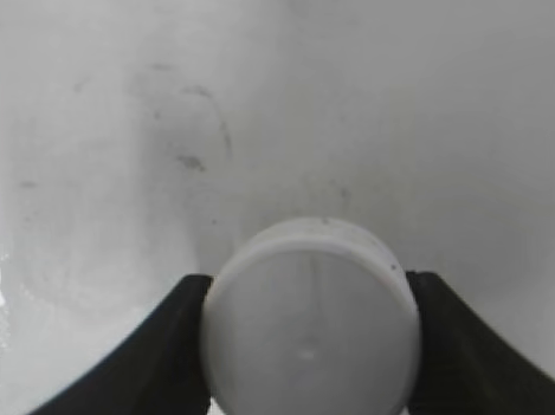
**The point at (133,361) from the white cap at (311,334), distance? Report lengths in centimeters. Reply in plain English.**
3.1 centimeters or so.

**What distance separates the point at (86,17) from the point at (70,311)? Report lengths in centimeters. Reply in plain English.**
Roughly 6.3 centimeters.

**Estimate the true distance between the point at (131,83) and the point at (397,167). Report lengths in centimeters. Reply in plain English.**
Roughly 5.4 centimeters.

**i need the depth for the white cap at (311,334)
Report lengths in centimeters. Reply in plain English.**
The camera is 10.2 centimeters from the white cap at (311,334).

